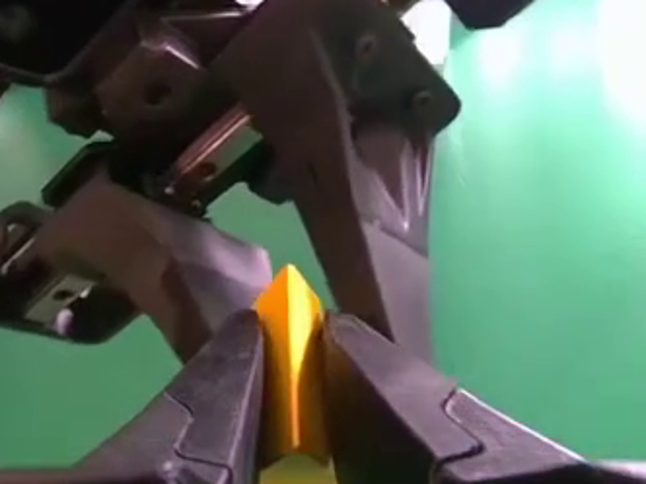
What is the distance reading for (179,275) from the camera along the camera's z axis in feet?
0.453

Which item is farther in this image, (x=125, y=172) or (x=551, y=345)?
(x=551, y=345)

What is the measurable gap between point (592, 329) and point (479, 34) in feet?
0.925

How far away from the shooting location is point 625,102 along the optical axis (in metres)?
0.390

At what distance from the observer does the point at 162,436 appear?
64 mm

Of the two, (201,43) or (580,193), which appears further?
(580,193)

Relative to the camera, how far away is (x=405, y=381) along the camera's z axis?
8.0 centimetres

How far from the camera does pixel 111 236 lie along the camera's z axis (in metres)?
0.142

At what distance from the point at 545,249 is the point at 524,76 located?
0.535 feet

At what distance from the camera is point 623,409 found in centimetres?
24.8

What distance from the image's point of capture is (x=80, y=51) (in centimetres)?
13.6

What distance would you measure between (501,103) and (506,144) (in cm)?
4.4

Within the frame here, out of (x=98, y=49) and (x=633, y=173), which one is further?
(x=633, y=173)

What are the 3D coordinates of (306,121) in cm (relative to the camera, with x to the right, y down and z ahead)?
(-0.4, -2.4, 12.6)

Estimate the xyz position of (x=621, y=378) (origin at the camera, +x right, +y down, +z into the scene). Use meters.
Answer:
(0.112, 0.052, 0.258)

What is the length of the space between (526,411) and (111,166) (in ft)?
0.599

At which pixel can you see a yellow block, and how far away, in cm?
(288, 366), 9.6 cm

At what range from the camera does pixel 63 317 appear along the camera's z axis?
0.179 m
